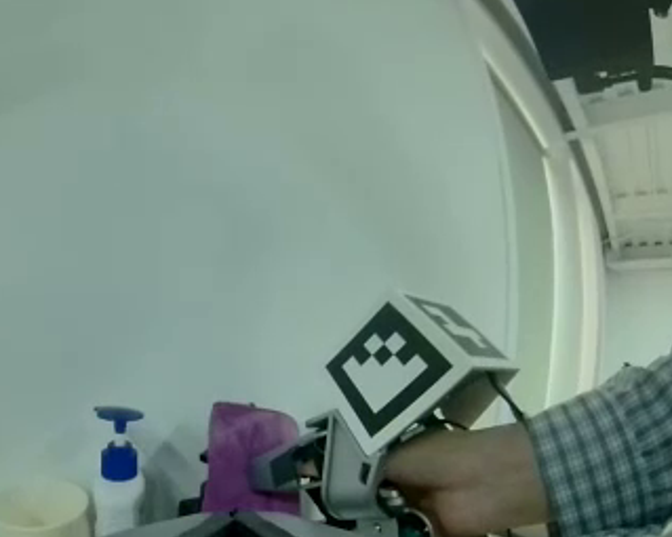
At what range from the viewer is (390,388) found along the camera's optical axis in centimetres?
15.3

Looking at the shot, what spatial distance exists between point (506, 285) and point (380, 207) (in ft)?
1.865

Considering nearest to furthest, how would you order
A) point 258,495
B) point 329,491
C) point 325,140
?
point 329,491 → point 258,495 → point 325,140

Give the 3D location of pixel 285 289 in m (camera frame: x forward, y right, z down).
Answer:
(0.373, -0.057, 0.023)

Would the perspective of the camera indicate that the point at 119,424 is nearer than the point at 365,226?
Yes

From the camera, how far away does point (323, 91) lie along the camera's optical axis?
48.1cm

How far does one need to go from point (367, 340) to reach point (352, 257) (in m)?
0.294

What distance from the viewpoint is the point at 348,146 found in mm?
495

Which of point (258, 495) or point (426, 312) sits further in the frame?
point (258, 495)

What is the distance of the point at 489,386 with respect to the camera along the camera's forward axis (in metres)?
0.172

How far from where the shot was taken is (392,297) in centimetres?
17.8

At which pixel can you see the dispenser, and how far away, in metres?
[114,476], 0.161 metres

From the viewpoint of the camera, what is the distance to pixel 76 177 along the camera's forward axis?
230 millimetres

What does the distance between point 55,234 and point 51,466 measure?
8.42 inches

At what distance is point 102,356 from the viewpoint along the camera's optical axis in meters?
0.217

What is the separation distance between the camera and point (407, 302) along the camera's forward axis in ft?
0.571

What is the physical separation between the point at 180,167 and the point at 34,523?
36.2cm

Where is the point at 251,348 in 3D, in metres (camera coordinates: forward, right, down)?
(0.328, -0.088, 0.085)
